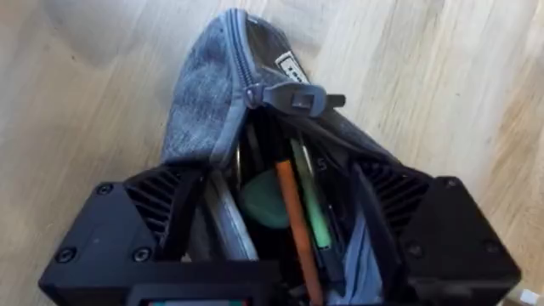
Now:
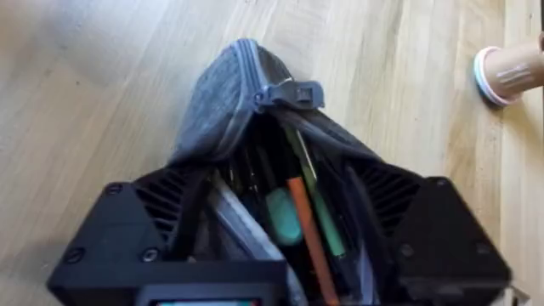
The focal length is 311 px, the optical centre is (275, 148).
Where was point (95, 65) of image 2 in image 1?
[89, 39]
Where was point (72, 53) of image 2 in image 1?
[68, 27]
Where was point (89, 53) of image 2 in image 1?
[84, 27]
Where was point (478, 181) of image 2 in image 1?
[537, 173]
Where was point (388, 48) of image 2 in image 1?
[432, 3]
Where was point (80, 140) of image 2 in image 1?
[73, 115]
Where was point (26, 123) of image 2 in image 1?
[27, 98]
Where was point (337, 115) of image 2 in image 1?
[350, 90]
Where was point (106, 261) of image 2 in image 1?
on the gripper
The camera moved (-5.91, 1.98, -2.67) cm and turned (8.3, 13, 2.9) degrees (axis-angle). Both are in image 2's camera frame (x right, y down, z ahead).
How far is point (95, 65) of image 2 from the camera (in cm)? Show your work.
Match in image 1: (89, 39)
Lens distortion: small
With the camera's turn undone = (89, 39) rotated by (-8.3, -13, -2.9) degrees = (-18, 85)
Disparity in x = -18 − 95 = -113 px
Pixels from centre = -18 − 275 = -293 px
Depth = (focal length × move right − pixels from centre × move ahead) / disparity = (311 × (-5.91) − (-293) × (-2.67)) / (-113) = (-1838.01 − 782.31) / (-113) = -2620.32 / (-113) = 23.2 cm
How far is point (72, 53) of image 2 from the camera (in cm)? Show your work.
Match in image 1: (68, 27)
Lens distortion: small
With the camera's turn undone = (68, 27) rotated by (-8.3, -13, -2.9) degrees = (-46, 71)
Disparity in x = -46 − 72 = -118 px
Pixels from centre = -46 − 275 = -321 px
Depth = (focal length × move right − pixels from centre × move ahead) / disparity = (311 × (-5.91) − (-321) × (-2.67)) / (-118) = (-1838.01 − 857.07) / (-118) = -2695.08 / (-118) = 22.8 cm
